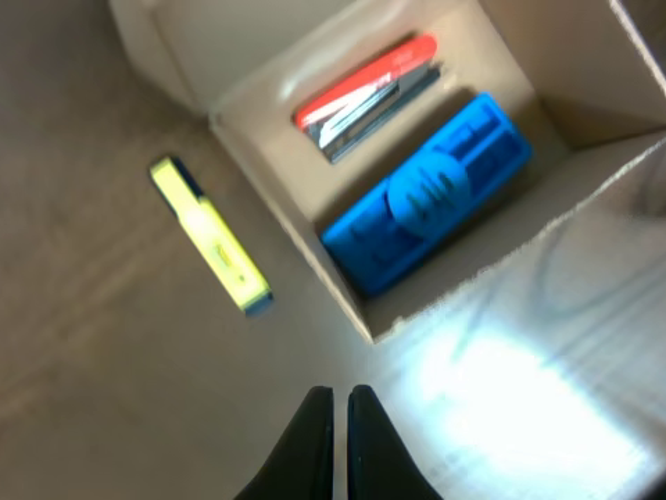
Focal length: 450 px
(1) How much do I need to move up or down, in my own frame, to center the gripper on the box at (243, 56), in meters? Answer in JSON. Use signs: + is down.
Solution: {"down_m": -0.06}
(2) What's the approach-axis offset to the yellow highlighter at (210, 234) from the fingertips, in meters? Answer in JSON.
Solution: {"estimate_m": 0.21}
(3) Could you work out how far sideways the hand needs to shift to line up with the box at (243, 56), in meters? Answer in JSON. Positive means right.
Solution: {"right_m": -0.06}
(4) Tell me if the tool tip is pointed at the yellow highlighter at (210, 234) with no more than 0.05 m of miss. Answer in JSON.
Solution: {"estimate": false}
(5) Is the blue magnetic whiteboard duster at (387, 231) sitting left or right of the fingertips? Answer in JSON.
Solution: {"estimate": "right"}
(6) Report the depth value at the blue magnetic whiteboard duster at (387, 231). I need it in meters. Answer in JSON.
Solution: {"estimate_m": 0.29}
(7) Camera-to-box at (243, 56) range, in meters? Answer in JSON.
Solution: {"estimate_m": 0.31}
